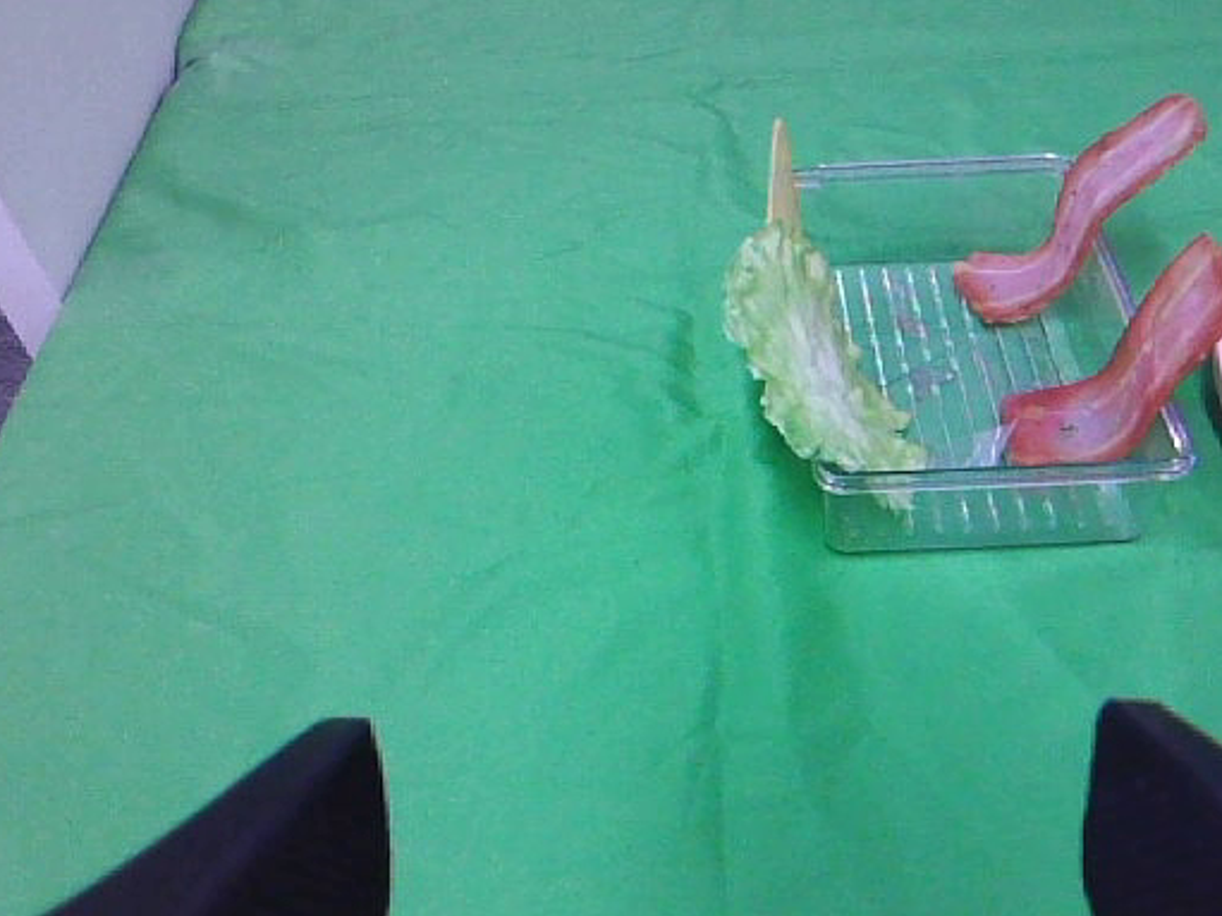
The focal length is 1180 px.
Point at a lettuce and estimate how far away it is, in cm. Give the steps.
Location: (821, 402)
Edges: (744, 243), (867, 470)
Apparent size = sqrt((867 - 744)^2 + (470 - 243)^2) = 258 px
True size: about 9.5 cm
Distance = focal length * true size / apparent size = 1180 * 9.5 / 258 = 43.4 cm
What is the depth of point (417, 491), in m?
0.47
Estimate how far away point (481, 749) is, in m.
0.40
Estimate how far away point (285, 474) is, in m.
0.48
